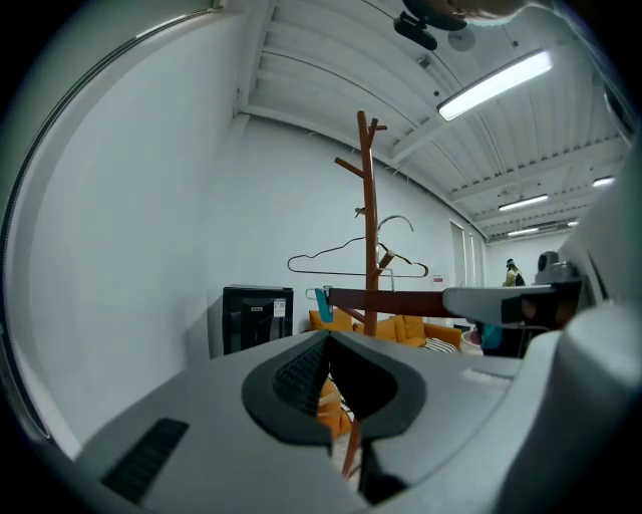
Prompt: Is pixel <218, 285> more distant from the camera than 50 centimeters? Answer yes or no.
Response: Yes.

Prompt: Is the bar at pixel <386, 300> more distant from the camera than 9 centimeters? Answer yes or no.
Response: Yes.

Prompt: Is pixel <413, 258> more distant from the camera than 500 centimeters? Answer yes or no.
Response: No.

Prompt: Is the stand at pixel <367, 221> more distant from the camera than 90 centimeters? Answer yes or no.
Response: No.

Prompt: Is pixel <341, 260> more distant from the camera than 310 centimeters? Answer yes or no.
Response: No.

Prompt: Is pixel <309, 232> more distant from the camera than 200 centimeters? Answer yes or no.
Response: No.

